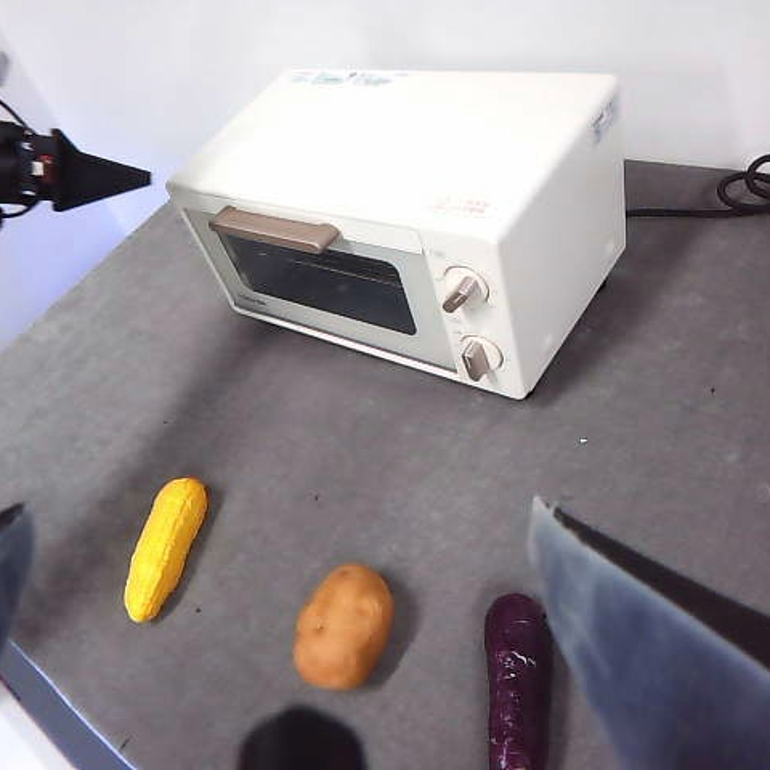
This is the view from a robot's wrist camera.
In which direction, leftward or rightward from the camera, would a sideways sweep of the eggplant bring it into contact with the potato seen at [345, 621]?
Leftward
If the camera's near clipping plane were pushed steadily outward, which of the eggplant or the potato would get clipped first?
The potato
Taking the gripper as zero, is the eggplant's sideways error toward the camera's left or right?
Right
